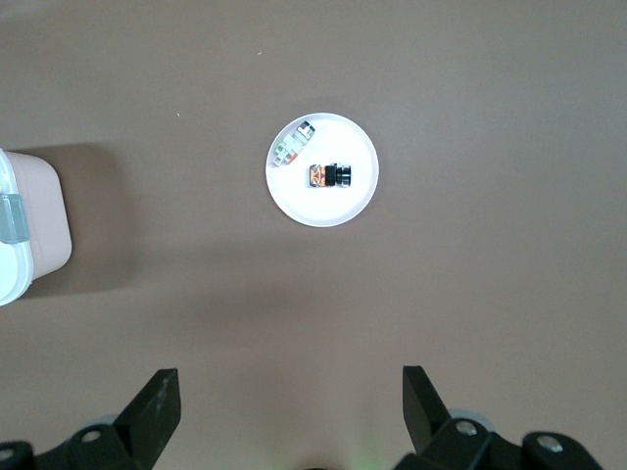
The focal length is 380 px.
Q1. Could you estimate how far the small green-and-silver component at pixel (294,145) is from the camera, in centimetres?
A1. Approximately 59.8 cm.

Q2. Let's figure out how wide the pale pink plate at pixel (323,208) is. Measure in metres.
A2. Approximately 0.185 m.

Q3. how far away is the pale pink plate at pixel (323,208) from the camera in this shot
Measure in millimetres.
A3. Approximately 643 mm.

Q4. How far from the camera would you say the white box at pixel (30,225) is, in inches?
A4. Approximately 21.3 in.

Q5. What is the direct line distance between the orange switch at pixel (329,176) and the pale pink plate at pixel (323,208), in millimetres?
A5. Approximately 56 mm.

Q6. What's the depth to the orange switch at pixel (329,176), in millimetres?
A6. Approximately 617 mm.

